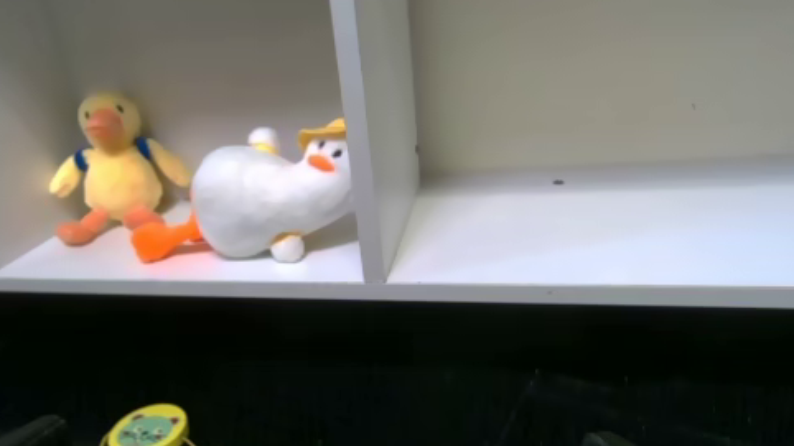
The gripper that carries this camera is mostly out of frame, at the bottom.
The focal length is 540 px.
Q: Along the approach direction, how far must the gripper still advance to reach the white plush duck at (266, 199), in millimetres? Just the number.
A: 253
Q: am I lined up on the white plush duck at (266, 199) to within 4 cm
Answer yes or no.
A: No.
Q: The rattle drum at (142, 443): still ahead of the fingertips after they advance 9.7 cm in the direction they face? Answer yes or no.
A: Yes.
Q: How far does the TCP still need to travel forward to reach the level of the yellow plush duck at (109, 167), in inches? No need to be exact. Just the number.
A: 14
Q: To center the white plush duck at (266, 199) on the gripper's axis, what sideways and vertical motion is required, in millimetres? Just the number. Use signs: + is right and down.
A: [-47, 53]
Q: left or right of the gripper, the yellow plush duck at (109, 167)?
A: left
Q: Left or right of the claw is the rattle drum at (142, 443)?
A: left
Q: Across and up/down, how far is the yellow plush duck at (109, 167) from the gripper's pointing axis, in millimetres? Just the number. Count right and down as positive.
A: [-195, 68]
